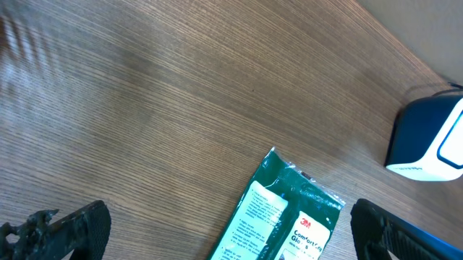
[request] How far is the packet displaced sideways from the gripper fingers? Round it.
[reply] right by 6 cm
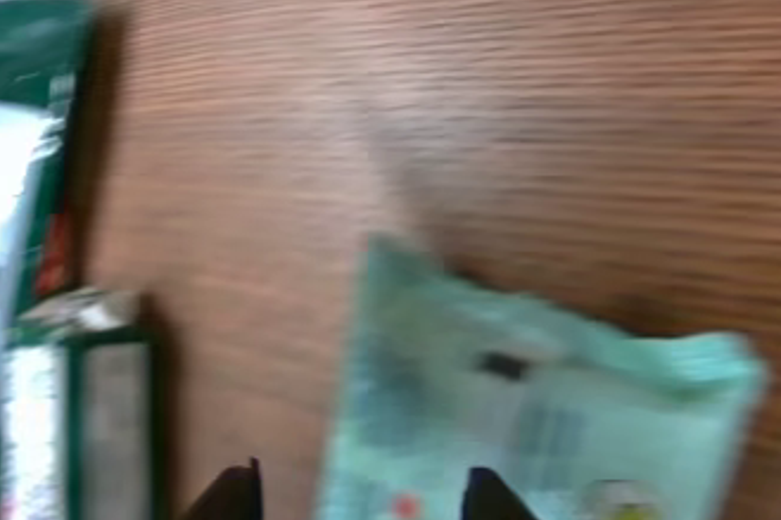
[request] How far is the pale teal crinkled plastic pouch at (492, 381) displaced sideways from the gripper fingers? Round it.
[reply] right by 2 cm
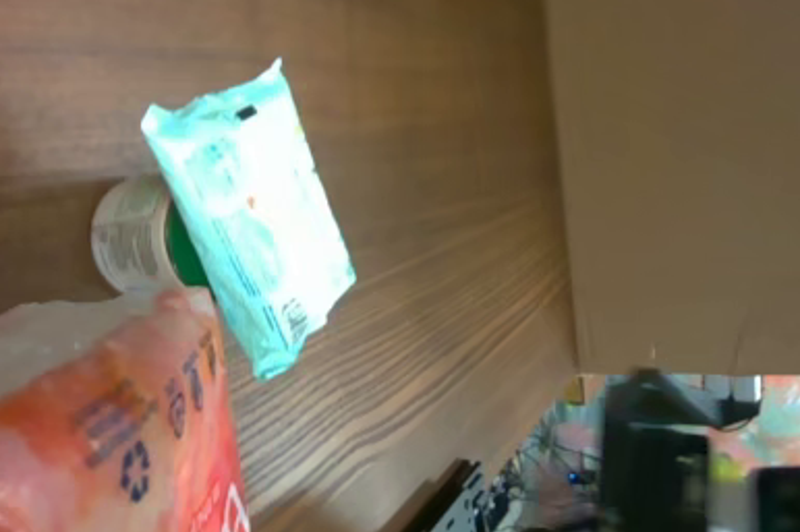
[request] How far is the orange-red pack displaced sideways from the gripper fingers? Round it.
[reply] left by 3 cm
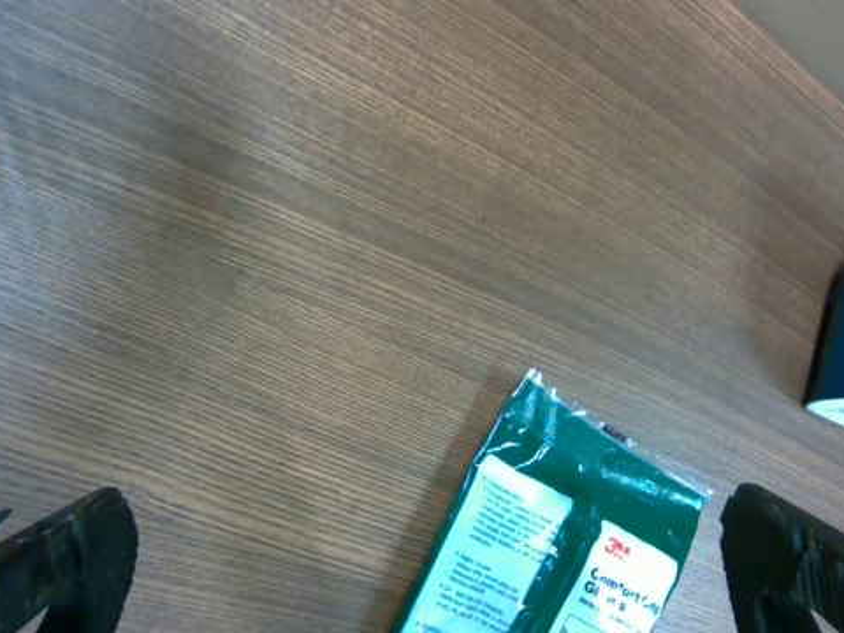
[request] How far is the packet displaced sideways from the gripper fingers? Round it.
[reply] right by 6 cm
